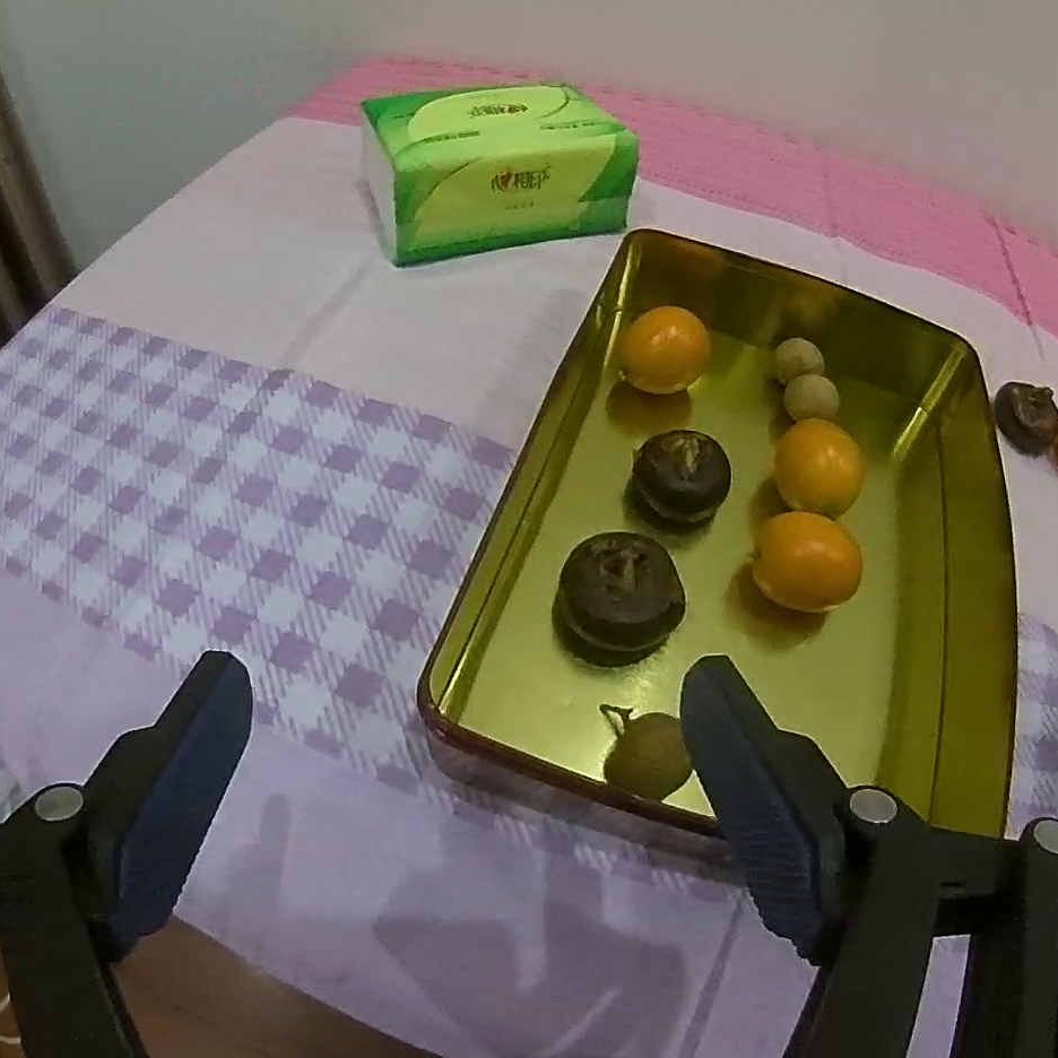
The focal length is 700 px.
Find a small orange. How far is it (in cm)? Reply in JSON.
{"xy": [664, 350], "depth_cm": 27.0}
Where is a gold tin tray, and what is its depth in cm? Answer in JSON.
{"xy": [896, 682], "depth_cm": 20.9}
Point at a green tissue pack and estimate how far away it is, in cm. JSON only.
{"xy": [462, 172], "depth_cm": 31.6}
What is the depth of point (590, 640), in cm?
21.2
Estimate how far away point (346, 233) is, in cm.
37.0
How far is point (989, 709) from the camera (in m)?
0.165
